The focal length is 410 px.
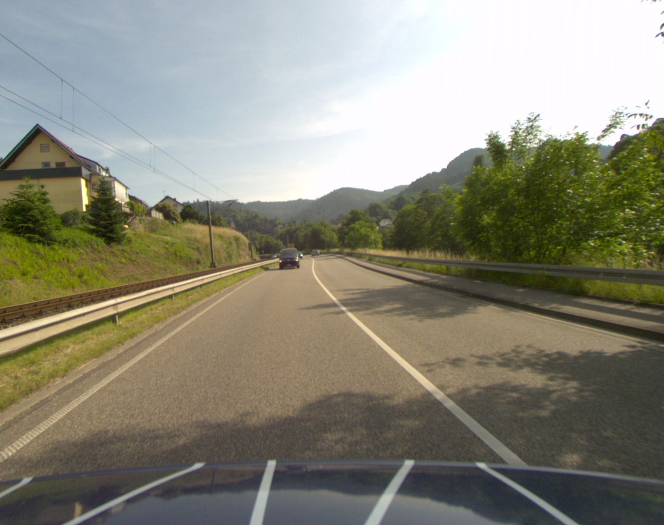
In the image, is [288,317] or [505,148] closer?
[288,317]

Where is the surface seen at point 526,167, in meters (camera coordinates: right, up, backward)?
(7.06, 3.55, -16.43)

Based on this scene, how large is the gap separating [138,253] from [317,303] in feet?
85.7

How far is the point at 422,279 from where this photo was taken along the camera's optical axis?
20074 millimetres

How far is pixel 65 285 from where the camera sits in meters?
19.7

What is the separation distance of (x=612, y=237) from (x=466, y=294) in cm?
500

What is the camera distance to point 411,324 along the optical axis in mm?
9503

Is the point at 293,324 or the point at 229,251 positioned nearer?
the point at 293,324

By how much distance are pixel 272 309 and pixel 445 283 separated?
848 centimetres

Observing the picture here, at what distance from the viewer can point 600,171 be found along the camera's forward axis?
16315mm

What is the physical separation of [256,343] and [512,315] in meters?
6.53

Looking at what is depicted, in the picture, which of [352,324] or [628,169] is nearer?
[352,324]

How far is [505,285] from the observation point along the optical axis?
590 inches

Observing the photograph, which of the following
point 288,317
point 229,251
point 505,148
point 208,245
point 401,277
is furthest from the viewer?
point 229,251

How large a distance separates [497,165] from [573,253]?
4.07 meters

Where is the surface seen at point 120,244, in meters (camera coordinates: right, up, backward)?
(-18.40, 1.52, -32.82)

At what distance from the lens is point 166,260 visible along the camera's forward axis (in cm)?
3666

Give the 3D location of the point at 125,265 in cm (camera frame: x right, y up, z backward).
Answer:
(-1603, -26, -2928)

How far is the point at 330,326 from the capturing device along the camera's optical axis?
365 inches

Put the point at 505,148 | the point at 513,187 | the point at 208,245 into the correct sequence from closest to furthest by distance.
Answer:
the point at 513,187 < the point at 505,148 < the point at 208,245

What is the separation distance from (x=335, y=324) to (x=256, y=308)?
3935mm

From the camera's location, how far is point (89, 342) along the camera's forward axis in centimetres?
655

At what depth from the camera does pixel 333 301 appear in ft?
45.5
